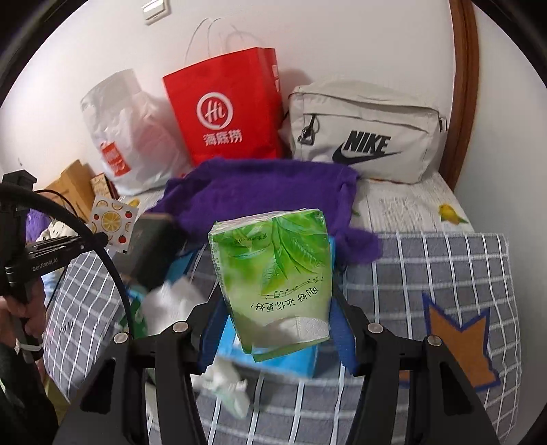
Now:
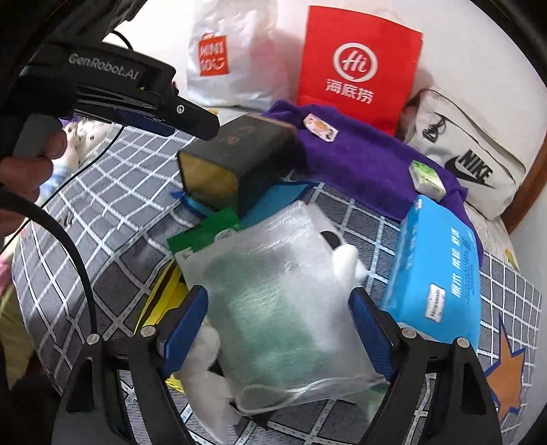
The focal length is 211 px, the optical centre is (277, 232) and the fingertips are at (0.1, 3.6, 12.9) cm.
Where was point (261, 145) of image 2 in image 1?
[145, 246]
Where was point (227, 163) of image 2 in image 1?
[125, 272]
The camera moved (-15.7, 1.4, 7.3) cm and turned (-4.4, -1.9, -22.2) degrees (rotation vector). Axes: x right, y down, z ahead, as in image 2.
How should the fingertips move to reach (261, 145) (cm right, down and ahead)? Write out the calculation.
In image 1: (145, 246)
Lens distortion: too large to triangulate
Depth by eye ≈ 19.2 cm
Right of the camera ≈ -1.5 cm
Down from the camera ≈ -8.5 cm
Offset = (right, down, depth) − fingertips = (-1.5, -8.5, 19.2) − (0.1, 3.6, 12.9) = (-1.6, -12.1, 6.3) cm
Between the fingers? no
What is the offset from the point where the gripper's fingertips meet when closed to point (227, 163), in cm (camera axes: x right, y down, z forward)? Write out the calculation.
In image 1: (125, 272)
Lens distortion: too large to triangulate
Depth by eye ≈ 16.7 cm
Right of the camera ≈ -4.2 cm
Down from the camera ≈ -5.8 cm
Offset = (right, down, depth) − fingertips = (-4.2, -5.8, 16.7) − (0.1, 3.6, 12.9) = (-4.3, -9.4, 3.8) cm
Between the fingers? no
